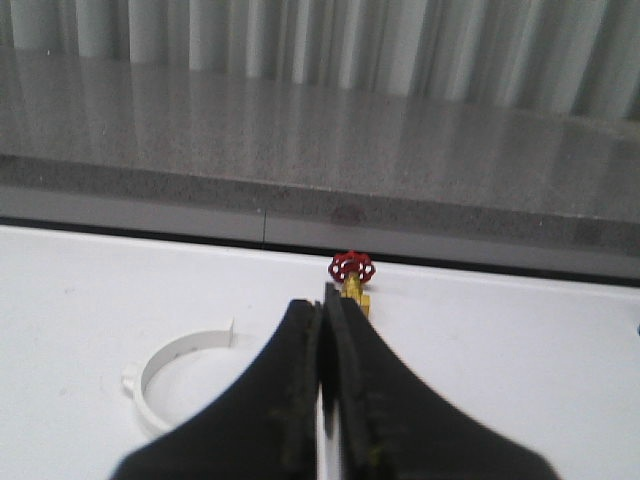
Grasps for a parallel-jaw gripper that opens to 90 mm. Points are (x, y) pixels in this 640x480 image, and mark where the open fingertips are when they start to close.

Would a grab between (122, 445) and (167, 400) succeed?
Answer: Yes

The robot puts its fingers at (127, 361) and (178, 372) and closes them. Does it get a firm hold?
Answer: Yes

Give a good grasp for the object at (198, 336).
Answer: [[141, 357], [174, 366]]

